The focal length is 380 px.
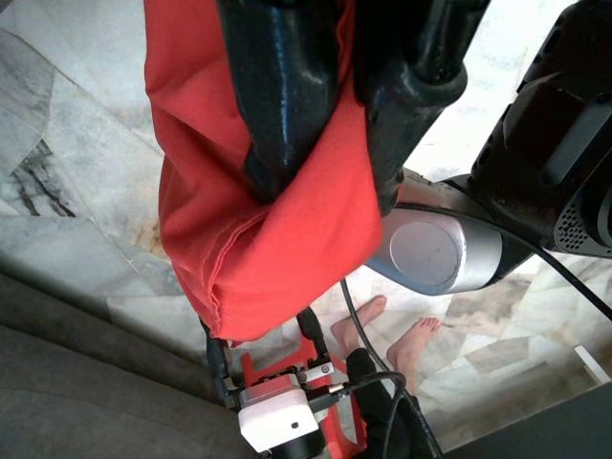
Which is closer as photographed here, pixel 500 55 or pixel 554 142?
pixel 554 142

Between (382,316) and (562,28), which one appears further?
(382,316)

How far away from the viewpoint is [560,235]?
0.709 ft

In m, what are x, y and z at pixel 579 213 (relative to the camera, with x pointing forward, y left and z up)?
(0.209, -0.152, 0.009)

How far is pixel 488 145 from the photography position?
0.274 m

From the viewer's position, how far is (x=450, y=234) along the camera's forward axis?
0.885 ft

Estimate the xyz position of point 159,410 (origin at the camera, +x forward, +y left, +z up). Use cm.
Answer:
(98.9, 39.3, -48.0)

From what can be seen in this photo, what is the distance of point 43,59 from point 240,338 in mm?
867

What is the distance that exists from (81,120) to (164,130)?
33.84 inches

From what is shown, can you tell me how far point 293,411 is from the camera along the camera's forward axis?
0.224 m

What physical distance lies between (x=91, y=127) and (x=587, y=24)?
0.894m

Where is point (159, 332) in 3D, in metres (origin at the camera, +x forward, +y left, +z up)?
(1.242, 0.493, -0.342)

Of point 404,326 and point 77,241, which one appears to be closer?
point 77,241

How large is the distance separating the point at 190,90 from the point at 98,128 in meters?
0.875

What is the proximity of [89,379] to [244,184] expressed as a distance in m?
1.015

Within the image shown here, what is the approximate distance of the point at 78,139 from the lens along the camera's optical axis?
0.835 metres

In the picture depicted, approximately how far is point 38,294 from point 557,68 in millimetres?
1137

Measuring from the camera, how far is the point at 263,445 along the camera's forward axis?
0.227 metres

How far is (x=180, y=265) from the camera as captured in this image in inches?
4.49

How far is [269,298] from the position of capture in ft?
0.306

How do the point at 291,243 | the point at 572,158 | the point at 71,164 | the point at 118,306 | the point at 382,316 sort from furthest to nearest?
the point at 382,316
the point at 118,306
the point at 71,164
the point at 572,158
the point at 291,243

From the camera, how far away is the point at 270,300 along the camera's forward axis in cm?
9.4

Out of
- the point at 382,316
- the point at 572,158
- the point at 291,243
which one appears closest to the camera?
the point at 291,243
